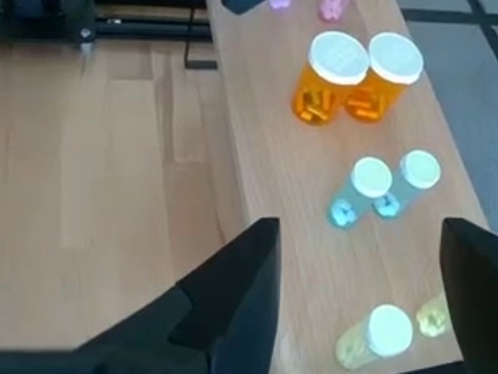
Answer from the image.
front-most of the yellowish bottle seen at x=380, y=337, the white cap seen at x=340, y=62	the yellowish bottle
true width of the white cap seen at x=340, y=62	0.045 meters
width (the yellowish bottle seen at x=380, y=337)	0.023 meters
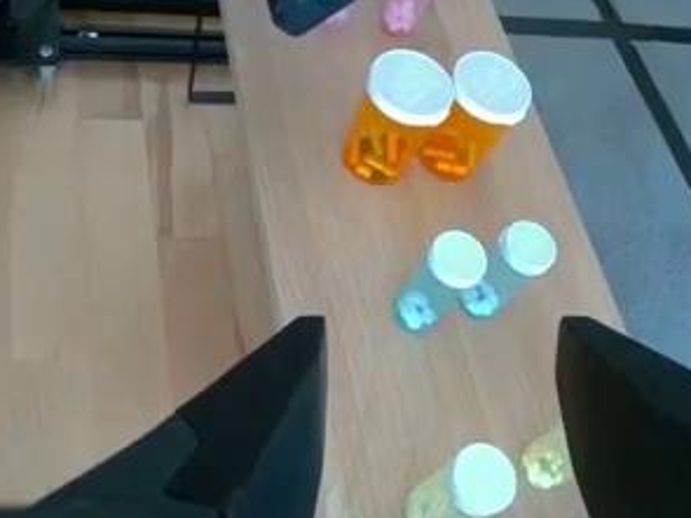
front-most of the yellowish bottle seen at x=464, y=493, the orange bottle seen at x=406, y=104	the yellowish bottle
true width of the orange bottle seen at x=406, y=104	0.038 meters
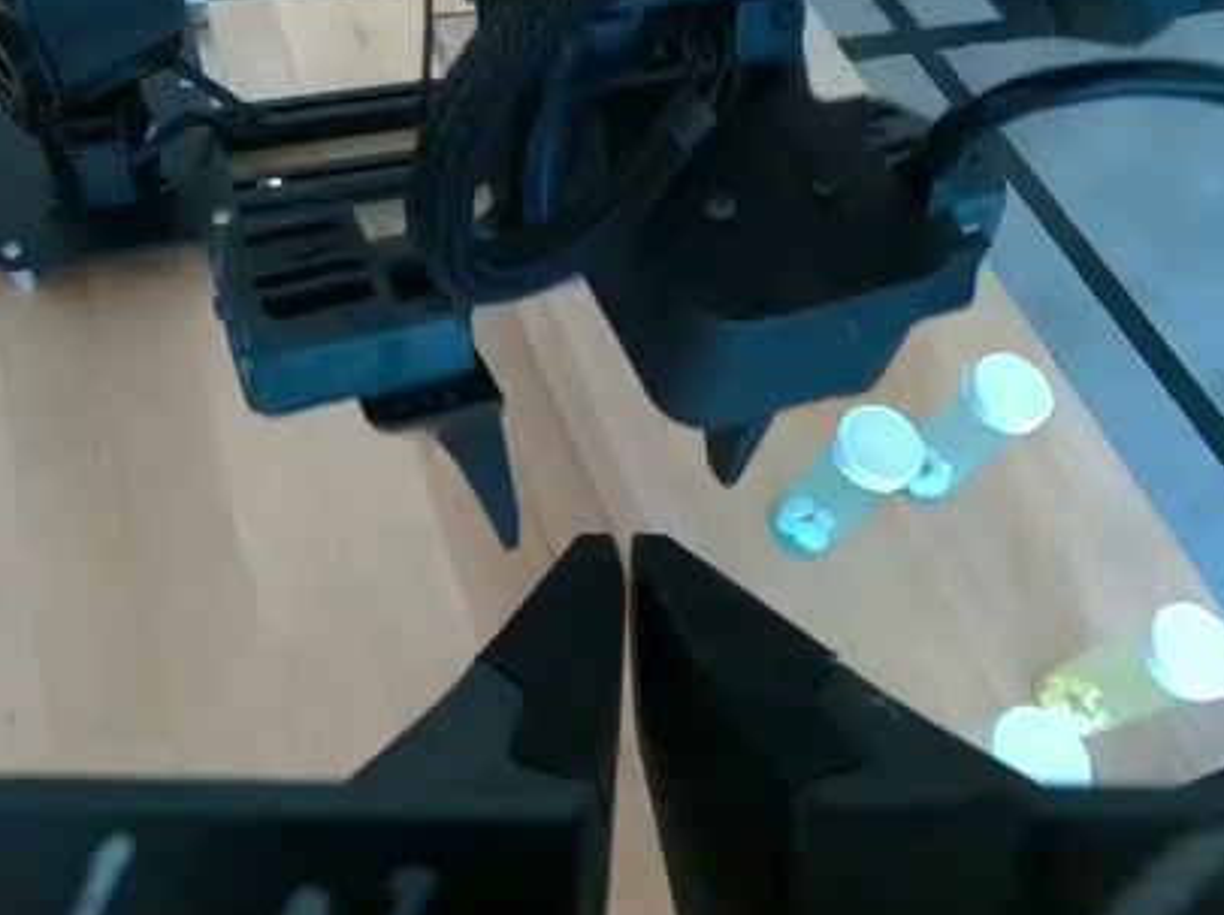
true width of the pale blue-green bottle seen at x=862, y=472	0.024 meters
